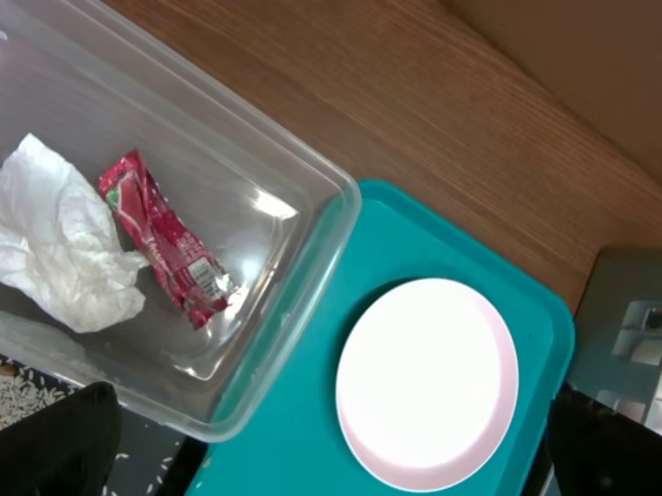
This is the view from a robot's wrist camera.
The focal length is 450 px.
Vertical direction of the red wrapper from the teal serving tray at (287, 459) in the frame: up
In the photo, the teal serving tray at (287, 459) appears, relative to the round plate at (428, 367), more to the left.
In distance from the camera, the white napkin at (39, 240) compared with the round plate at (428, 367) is closer.
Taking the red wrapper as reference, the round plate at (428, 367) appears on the right side in the photo.
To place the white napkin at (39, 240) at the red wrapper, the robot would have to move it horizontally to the right in the image.
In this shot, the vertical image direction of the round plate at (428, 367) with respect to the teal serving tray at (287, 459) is up.
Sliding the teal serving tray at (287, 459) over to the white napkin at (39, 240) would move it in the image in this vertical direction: up.
